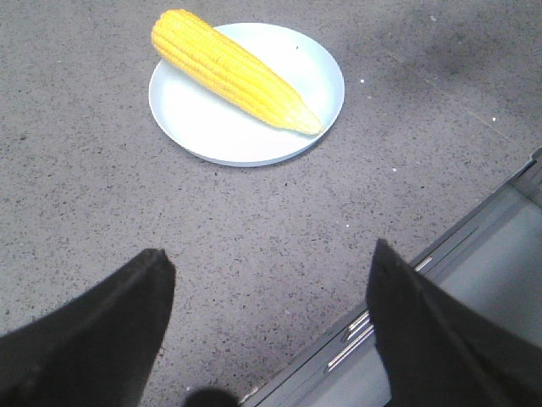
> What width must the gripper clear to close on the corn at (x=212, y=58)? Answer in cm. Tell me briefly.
It's about 4.5 centimeters across.
